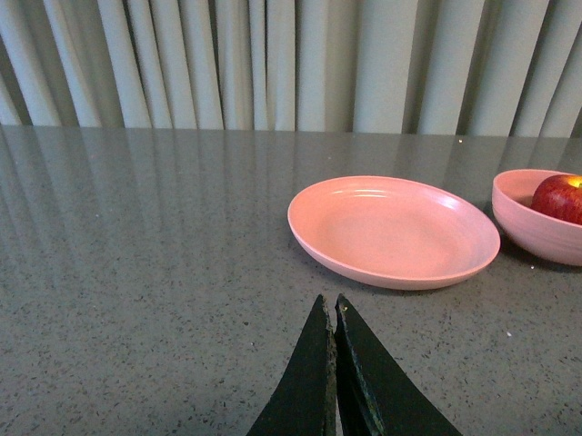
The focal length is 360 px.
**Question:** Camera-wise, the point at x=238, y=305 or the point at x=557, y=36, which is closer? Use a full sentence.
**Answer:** Between the point at x=238, y=305 and the point at x=557, y=36, the one closer to the camera is the point at x=238, y=305.

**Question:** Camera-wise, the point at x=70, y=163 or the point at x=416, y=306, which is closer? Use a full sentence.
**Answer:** Between the point at x=70, y=163 and the point at x=416, y=306, the one closer to the camera is the point at x=416, y=306.

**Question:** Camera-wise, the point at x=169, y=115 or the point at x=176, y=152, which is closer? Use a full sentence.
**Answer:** Between the point at x=169, y=115 and the point at x=176, y=152, the one closer to the camera is the point at x=176, y=152.

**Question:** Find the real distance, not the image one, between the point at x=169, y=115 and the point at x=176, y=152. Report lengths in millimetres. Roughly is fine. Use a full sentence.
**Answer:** From the point at x=169, y=115 to the point at x=176, y=152 it is 156 mm.

